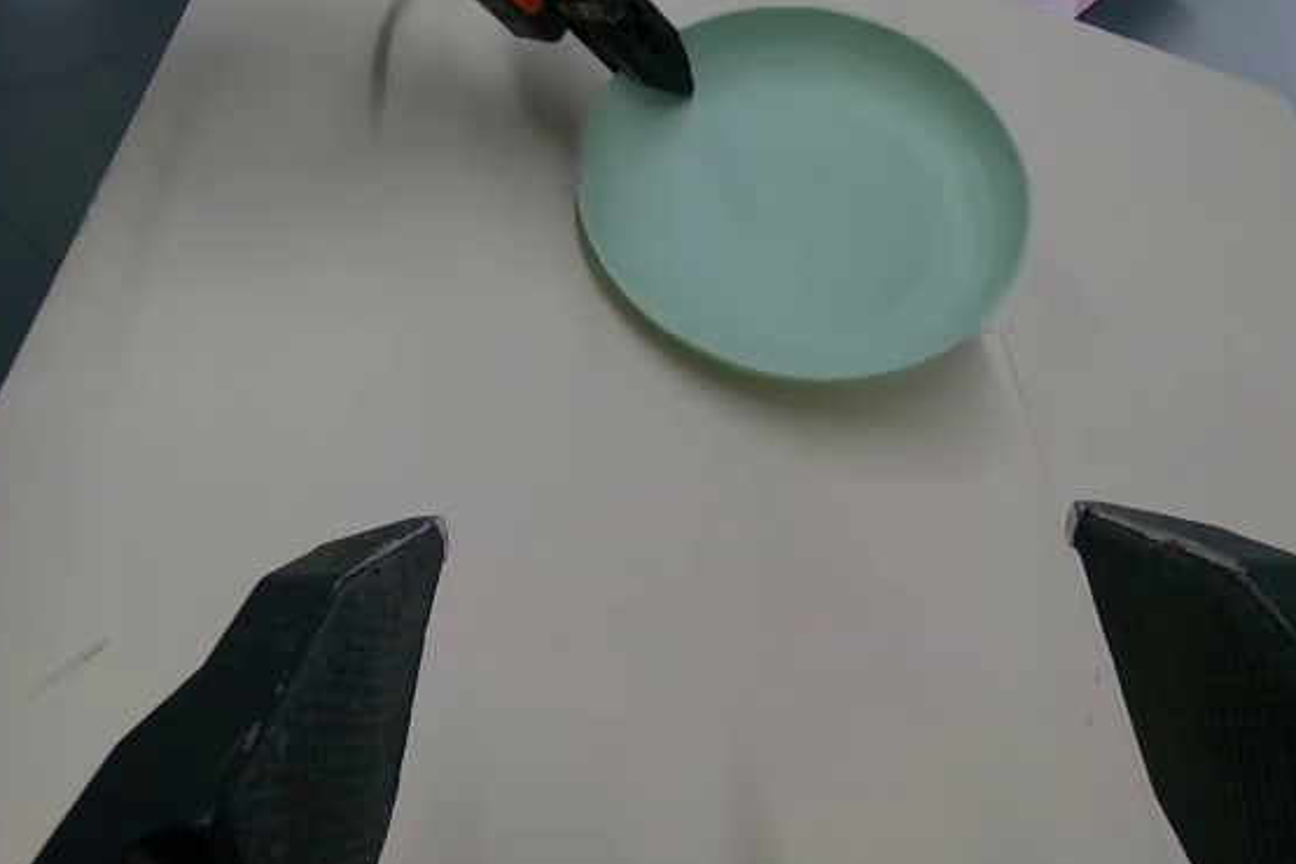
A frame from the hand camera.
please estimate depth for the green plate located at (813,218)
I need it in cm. 41.8 cm
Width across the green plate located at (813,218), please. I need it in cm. 19.6 cm
